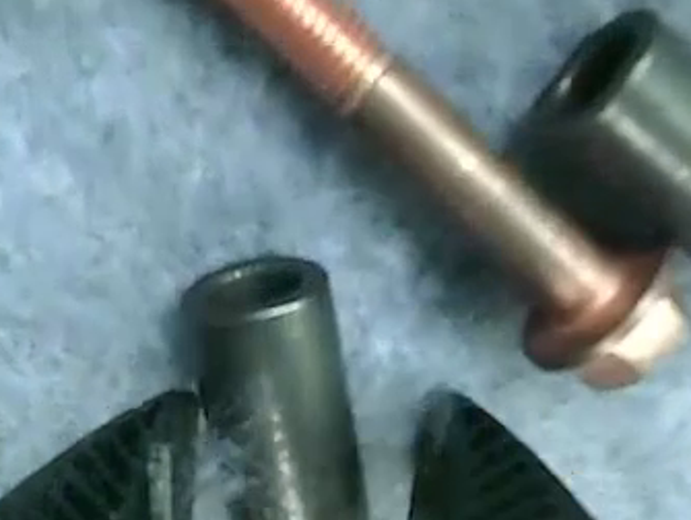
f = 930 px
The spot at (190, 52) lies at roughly 10.6 centimeters from the camera.
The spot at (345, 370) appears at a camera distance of 12.1 centimeters.
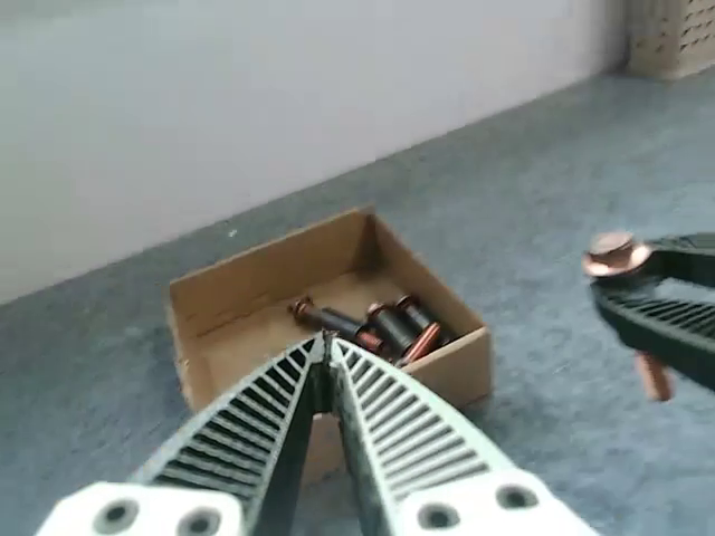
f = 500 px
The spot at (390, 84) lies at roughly 48.8 centimeters from the camera.
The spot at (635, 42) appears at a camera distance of 55.3 centimeters.
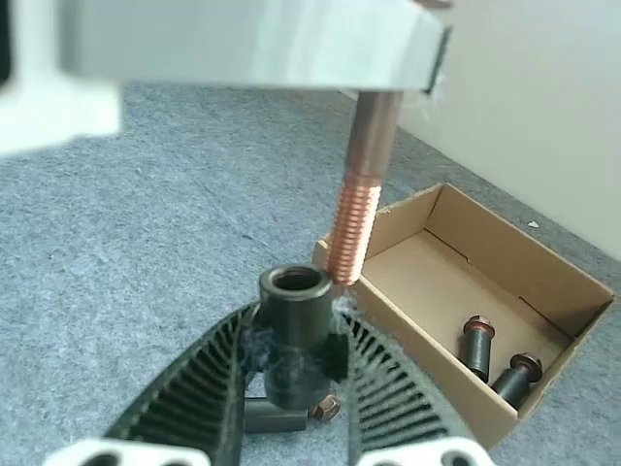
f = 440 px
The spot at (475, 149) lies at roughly 50.9 centimeters from the camera.
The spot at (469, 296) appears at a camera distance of 34.8 centimeters.
